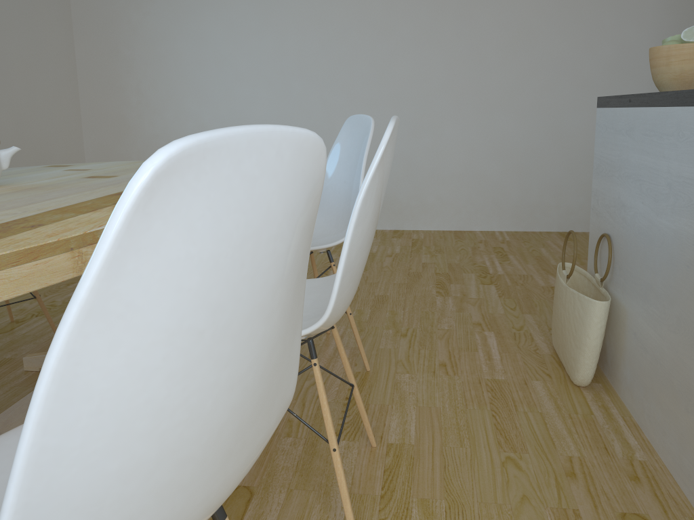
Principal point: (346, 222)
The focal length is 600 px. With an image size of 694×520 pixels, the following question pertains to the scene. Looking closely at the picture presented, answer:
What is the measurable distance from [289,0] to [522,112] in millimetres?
1911

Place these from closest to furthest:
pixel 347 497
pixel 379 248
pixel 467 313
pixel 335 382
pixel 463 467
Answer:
pixel 347 497 → pixel 463 467 → pixel 335 382 → pixel 467 313 → pixel 379 248

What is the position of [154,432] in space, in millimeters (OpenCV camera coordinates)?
(-161, 177, 503)

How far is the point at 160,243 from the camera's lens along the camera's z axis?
0.44 metres

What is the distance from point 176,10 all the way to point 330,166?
293 cm

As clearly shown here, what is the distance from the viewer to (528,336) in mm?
2442

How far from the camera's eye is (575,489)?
1456mm

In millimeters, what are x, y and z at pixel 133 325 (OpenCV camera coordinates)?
(-159, 77, 447)

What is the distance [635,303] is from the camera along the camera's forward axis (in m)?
1.78

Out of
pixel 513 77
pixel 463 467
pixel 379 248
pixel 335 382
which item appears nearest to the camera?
pixel 463 467

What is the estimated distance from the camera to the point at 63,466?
17.5 inches

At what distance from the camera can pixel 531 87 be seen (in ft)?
14.2

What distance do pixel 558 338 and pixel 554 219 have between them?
250 centimetres

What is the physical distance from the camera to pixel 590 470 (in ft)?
5.03

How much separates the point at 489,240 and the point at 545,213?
58cm

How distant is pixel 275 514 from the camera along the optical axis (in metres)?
1.38

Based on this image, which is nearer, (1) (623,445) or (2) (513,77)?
(1) (623,445)

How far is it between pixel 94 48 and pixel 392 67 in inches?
92.5

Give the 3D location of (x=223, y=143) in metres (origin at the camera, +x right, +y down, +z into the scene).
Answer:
(-0.10, -0.06, 0.47)

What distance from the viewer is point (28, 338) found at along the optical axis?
250cm

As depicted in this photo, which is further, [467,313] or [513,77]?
[513,77]

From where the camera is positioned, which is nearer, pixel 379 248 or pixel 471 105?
pixel 379 248

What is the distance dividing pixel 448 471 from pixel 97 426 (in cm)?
126
